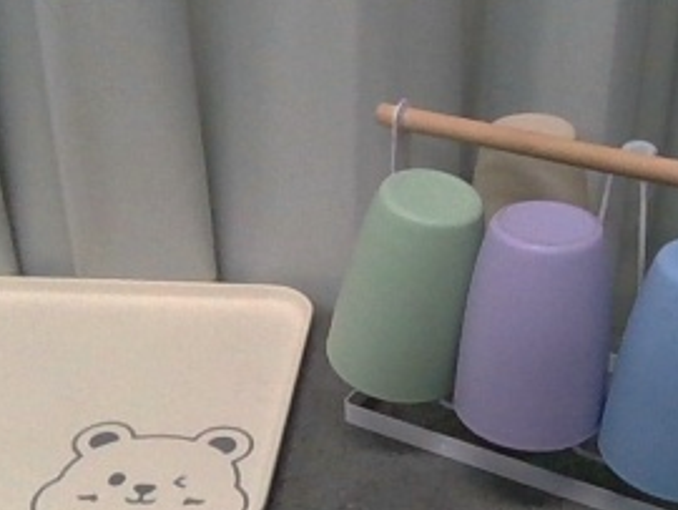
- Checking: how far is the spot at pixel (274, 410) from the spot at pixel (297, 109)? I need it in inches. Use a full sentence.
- The actual distance between the spot at pixel (274, 410) and the spot at pixel (297, 109) is close to 7.7 in.
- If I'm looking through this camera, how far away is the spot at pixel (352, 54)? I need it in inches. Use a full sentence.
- Measured from the camera, the spot at pixel (352, 54) is 24.8 in away.
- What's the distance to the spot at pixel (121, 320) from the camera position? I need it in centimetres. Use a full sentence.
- The camera sees the spot at pixel (121, 320) at a depth of 70.8 cm.
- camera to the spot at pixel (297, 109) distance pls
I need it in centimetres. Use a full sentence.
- Looking through the camera, the spot at pixel (297, 109) is about 66.0 cm away.
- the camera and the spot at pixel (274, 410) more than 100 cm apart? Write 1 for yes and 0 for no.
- 0
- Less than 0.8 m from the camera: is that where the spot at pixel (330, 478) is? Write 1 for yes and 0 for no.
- 1
